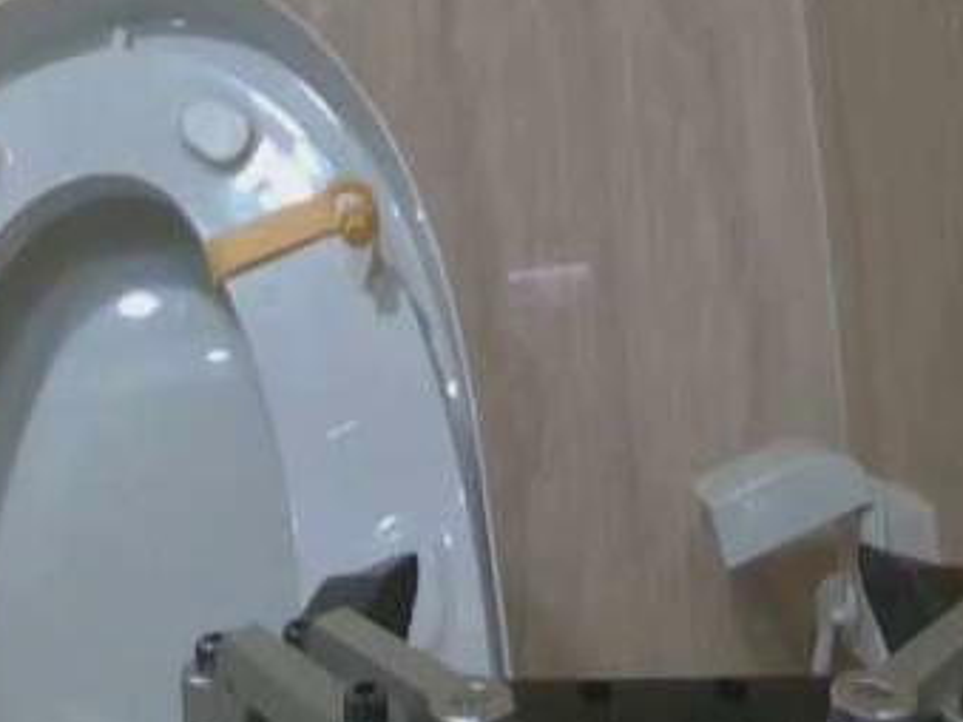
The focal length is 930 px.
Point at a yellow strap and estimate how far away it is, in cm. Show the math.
Pixel: (345, 211)
Opposite edges: (205, 251), (375, 207)
Size in the image = sqrt((375 - 205)^2 + (251 - 207)^2) = 176 px
True size ≈ 8.6 cm
Distance = focal length * true size / size in the image = 930 * 8.6 / 176 = 45.4 cm
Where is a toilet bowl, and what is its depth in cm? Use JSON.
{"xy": [83, 368], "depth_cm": 47.6}
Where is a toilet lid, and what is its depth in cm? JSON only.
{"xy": [160, 86], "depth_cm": 48.7}
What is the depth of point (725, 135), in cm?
76.8
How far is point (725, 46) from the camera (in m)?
0.779
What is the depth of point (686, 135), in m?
0.766
